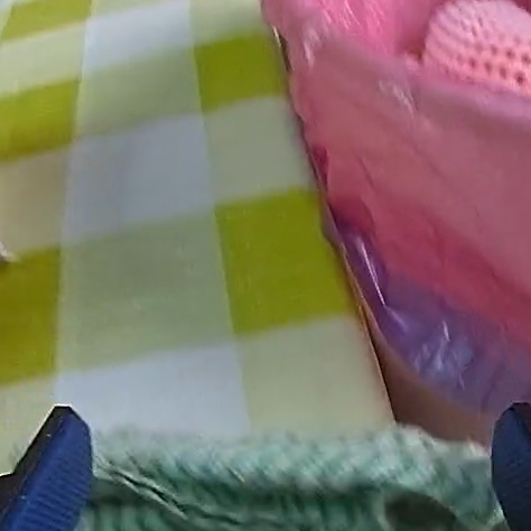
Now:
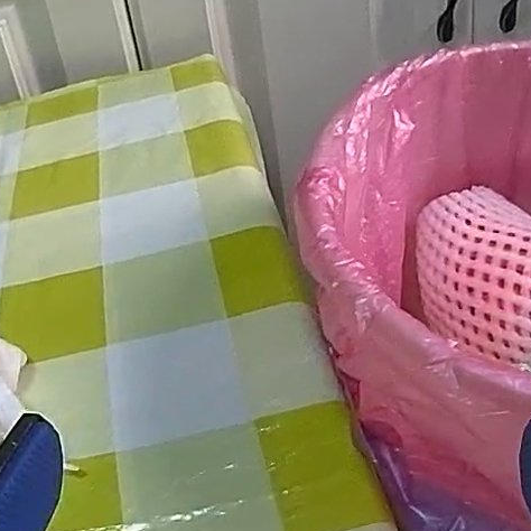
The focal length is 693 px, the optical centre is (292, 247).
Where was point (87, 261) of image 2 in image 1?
[68, 74]
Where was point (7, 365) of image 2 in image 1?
out of view
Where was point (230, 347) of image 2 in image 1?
[200, 140]
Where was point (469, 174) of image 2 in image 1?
out of view
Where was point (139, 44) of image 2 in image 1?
out of view
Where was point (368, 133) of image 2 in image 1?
out of view
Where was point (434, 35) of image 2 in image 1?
out of view
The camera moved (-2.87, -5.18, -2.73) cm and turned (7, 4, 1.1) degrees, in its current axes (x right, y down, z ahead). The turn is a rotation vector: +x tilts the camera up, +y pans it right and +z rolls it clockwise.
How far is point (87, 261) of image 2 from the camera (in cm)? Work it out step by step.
Match in image 1: (68, 74)
Lens distortion: too large to triangulate
Depth ≈ 35.1 cm
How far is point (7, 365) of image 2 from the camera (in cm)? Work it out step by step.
Match in image 1: out of view, so can't triangulate
Depth ≈ 27.9 cm
